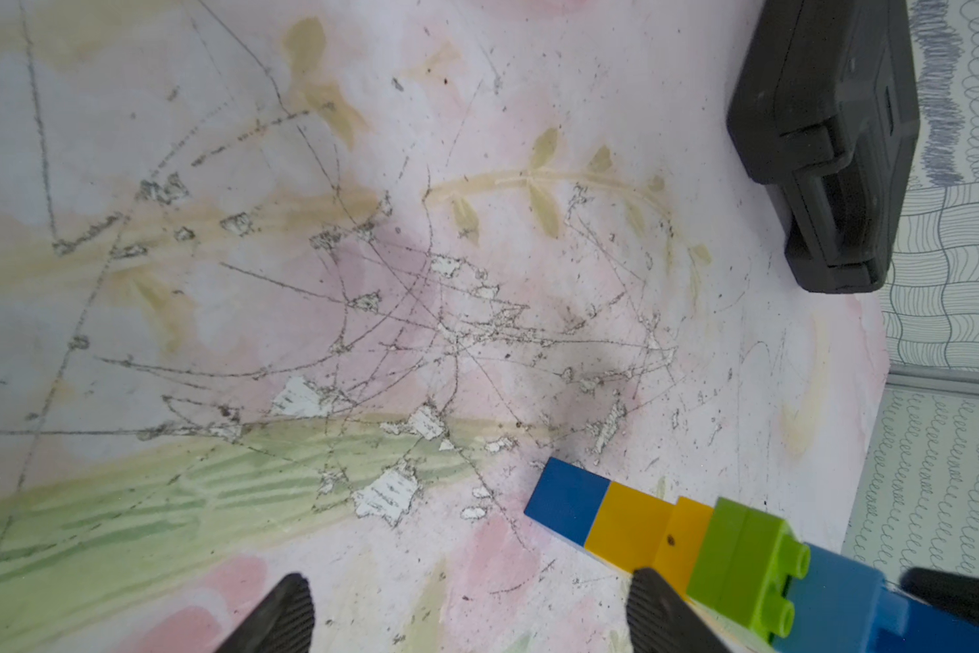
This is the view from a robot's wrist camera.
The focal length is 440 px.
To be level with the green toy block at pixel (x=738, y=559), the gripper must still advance 3cm.
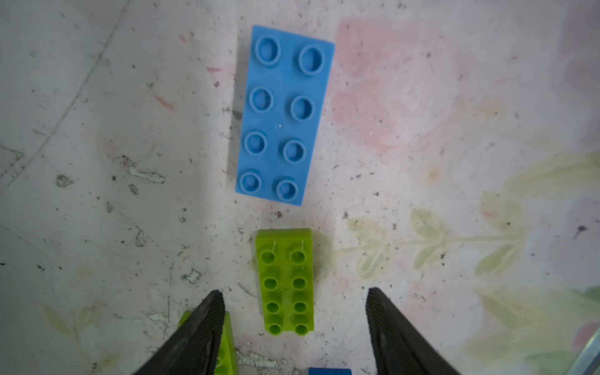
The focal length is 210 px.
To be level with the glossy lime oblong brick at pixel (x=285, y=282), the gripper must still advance 2cm.
